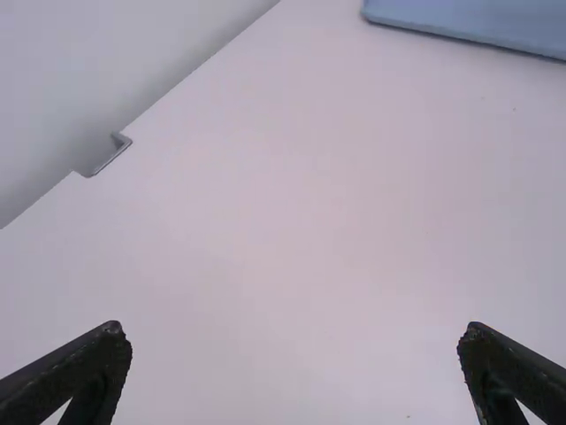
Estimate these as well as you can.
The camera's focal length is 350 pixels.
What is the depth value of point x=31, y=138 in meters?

0.352 m

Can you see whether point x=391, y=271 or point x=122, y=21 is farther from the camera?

Point x=122, y=21

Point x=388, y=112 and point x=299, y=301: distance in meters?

0.228 m

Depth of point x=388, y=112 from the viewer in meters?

0.370 m

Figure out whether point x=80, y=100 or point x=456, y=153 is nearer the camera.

Point x=456, y=153

